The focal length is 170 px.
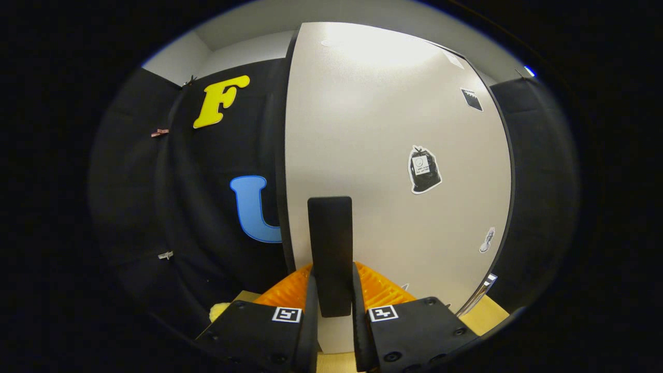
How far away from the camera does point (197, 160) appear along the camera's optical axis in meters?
0.52

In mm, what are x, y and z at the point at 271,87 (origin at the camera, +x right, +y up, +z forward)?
(-275, 523, 555)

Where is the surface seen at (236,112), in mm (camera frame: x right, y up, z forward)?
(-408, 385, 538)

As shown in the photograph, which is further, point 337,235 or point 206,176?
point 206,176

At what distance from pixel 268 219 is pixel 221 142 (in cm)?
40.3

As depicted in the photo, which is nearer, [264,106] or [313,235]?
[313,235]

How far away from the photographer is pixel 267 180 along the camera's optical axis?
567 millimetres

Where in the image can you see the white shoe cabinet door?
(373, 130)

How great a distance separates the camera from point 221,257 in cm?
53.9

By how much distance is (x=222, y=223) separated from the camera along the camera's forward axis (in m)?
0.54

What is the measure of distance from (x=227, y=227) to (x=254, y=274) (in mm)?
248

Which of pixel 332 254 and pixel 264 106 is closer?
pixel 332 254

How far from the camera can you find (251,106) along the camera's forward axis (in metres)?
0.55

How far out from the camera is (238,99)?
535mm

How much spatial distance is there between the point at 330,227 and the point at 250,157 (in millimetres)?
571

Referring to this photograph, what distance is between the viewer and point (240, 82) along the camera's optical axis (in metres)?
0.53

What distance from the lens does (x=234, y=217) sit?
54.8 centimetres

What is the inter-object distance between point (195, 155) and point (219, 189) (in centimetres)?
22.2
